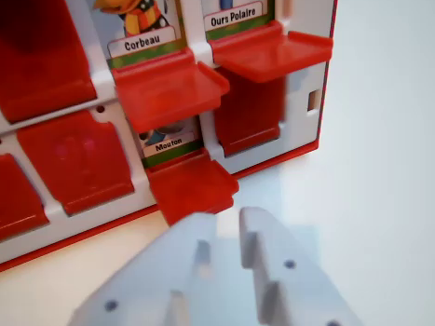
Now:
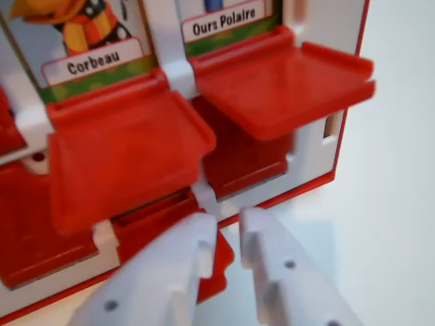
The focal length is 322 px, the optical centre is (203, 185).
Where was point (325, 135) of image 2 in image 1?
[309, 109]
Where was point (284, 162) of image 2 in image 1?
[277, 128]
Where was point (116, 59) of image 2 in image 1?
[158, 40]
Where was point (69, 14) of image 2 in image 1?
[129, 8]
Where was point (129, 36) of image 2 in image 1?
[167, 25]
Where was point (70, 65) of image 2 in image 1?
[126, 44]
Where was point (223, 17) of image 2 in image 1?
[232, 13]
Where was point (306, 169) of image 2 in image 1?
[295, 136]
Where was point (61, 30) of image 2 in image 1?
[124, 18]
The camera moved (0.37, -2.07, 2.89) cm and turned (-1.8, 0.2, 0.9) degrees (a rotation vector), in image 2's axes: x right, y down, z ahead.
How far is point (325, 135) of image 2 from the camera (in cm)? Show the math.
Match in image 1: (309, 109)
Lens distortion: small
Corrected for the turn = (309, 109) rotated by (1.8, -0.2, -0.9) degrees = (307, 97)
Shift in y = 97 − 135 = -38 px
Pixels from centre = 97 − 185 = -88 px
Depth = (focal length × move down − pixels from centre × move ahead) / shift = (322 × (-2.07) − (-88) × 2.89) / (-38) = (-666.54 − (-254.32)) / (-38) = -412.22 / (-38) = 10.8 cm
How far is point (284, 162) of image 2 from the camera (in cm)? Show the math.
Match in image 1: (277, 128)
Lens distortion: small
Corrected for the turn = (277, 128) rotated by (1.8, -0.2, -0.9) degrees = (275, 116)
Shift in y = 116 − 162 = -46 px
Pixels from centre = 116 − 185 = -69 px
Depth = (focal length × move down − pixels from centre × move ahead) / shift = (322 × (-2.07) − (-69) × 2.89) / (-46) = (-666.54 − (-199.41)) / (-46) = -467.13 / (-46) = 10.2 cm
